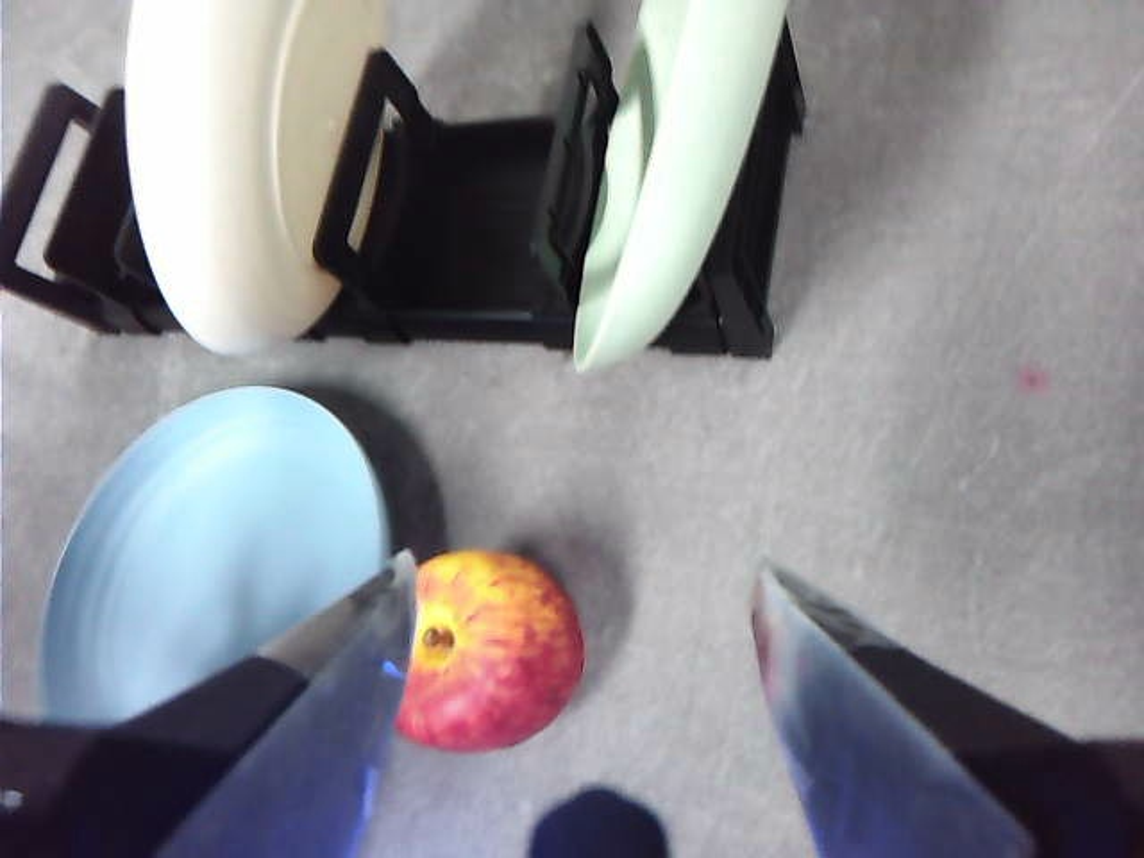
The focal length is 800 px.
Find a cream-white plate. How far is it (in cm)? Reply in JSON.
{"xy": [242, 161], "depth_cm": 26.2}
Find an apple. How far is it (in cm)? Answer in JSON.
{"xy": [487, 647], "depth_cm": 26.5}
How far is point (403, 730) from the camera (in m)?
0.280
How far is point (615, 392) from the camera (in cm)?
35.0
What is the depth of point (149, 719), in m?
0.081
